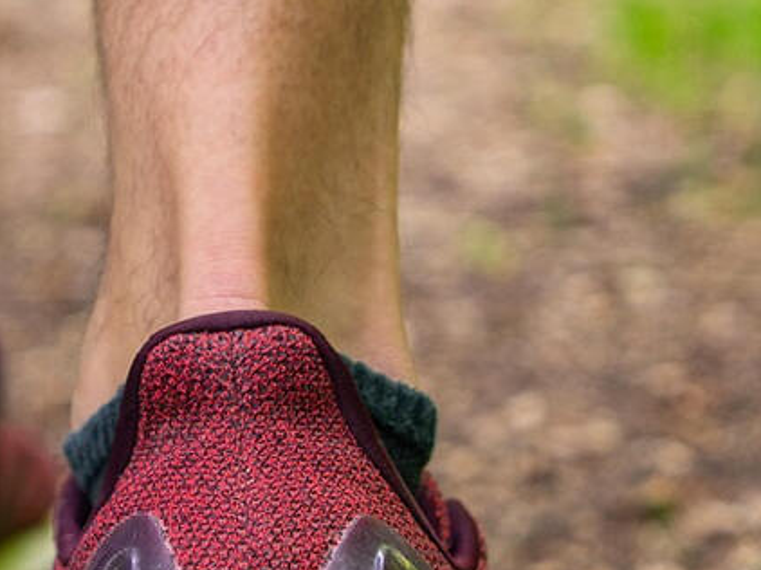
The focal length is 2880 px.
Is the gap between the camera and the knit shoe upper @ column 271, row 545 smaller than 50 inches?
yes

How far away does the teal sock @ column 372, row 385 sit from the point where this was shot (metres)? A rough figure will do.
0.60 metres

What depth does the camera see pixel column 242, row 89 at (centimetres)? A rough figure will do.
58 centimetres

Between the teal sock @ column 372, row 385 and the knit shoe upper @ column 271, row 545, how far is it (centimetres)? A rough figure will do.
6 centimetres

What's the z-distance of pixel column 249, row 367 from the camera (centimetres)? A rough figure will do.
57 centimetres

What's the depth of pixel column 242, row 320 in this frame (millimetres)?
574 millimetres

